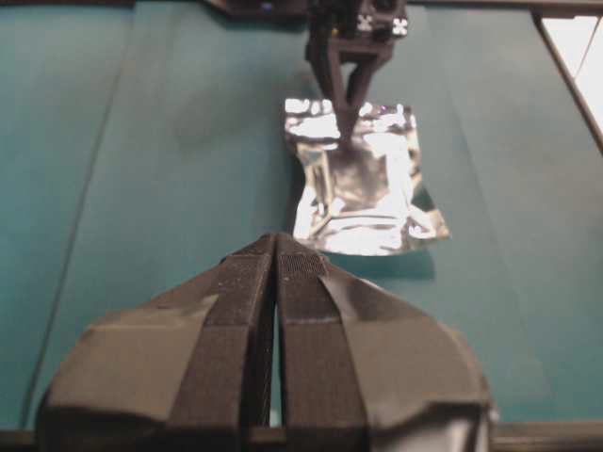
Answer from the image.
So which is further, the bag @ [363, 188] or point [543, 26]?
point [543, 26]
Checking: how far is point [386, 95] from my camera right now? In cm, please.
roughly 58.6 centimeters
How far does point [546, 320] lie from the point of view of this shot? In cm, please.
roughly 42.1 centimeters
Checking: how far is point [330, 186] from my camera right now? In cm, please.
roughly 48.8 centimeters
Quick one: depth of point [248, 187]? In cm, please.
roughly 50.1 centimeters
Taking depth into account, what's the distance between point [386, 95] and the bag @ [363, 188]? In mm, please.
roughly 142 millimeters
